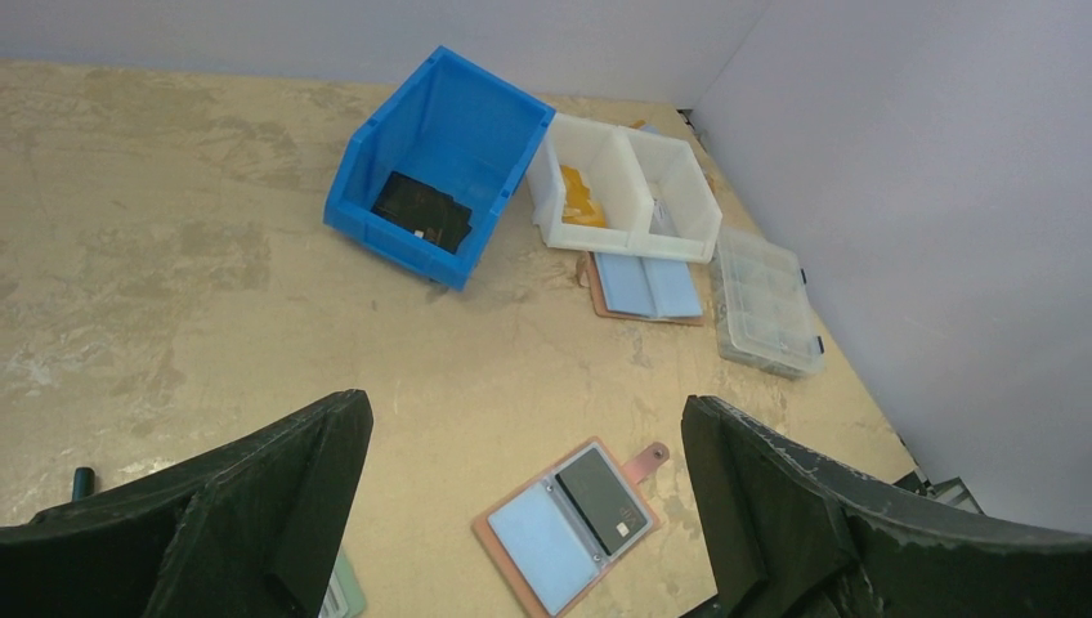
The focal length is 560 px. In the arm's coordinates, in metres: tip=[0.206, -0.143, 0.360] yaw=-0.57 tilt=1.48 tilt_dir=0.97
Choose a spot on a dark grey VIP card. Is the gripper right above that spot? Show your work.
Dark grey VIP card: pixel (616, 520)
Going straight down, the gripper lands at: (368, 603)
Offset right in the image ≈ 0.205 m
Offset up in the image ≈ 0.079 m
Image right, in the arm's axes = (cos(yaw), sin(yaw)) = (cos(-0.57), sin(-0.57)) = (0.842, -0.540)
Image up, in the arm's axes = (-sin(yaw), cos(yaw)) = (0.540, 0.842)
Move = offset right * image right + offset up * image up = 0.205 * (0.842, -0.540) + 0.079 * (0.540, 0.842) = (0.215, -0.044) m
Target = tip + move = (0.206, -0.143) + (0.215, -0.044) = (0.421, -0.187) m
Distance to move = sqrt(0.215^2 + (-0.044)^2) = 0.219 m
Lined up (within 0.02 m)? 0.219 >= 0.02, so no
